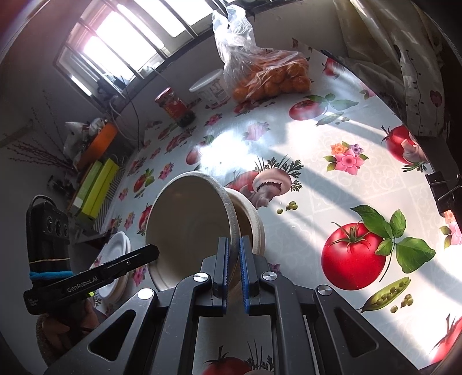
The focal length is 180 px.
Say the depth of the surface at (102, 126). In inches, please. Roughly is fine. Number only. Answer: 24
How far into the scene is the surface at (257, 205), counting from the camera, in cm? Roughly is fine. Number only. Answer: 23
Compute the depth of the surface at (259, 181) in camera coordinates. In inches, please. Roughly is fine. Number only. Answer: 10
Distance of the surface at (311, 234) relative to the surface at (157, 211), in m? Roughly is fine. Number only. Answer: 0.18
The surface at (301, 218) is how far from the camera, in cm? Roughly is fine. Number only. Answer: 19
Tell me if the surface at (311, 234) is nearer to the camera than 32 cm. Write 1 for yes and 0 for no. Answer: 1
